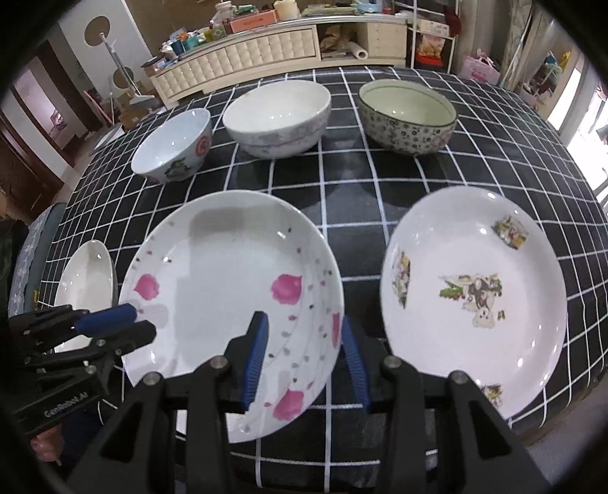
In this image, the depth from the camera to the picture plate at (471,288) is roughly 5.7 inches.
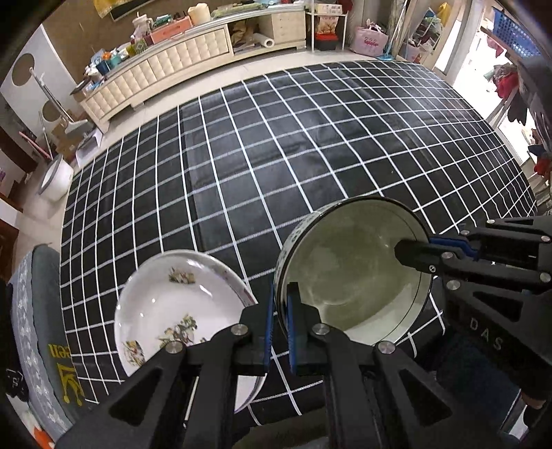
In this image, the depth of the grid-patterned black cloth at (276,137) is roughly 12.0 inches.
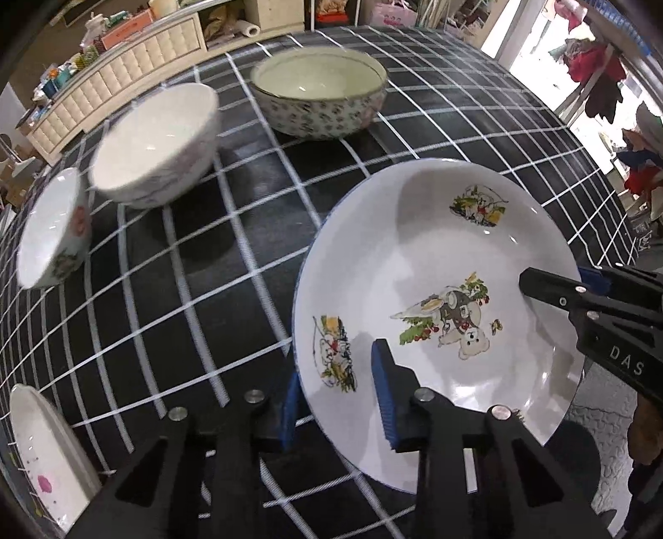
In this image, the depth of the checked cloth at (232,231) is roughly 6.5 inches.
